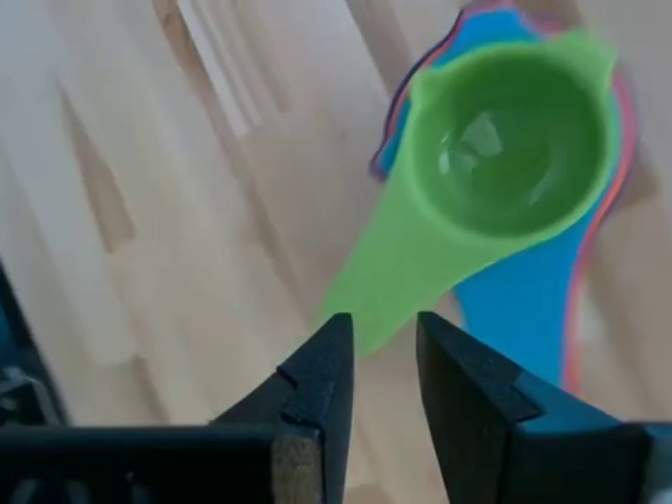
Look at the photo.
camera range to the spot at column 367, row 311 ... 18.1 cm
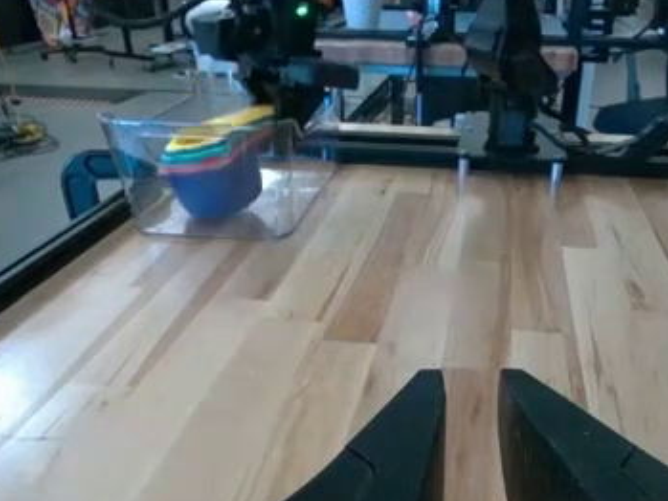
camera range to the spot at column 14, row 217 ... 303.2 cm
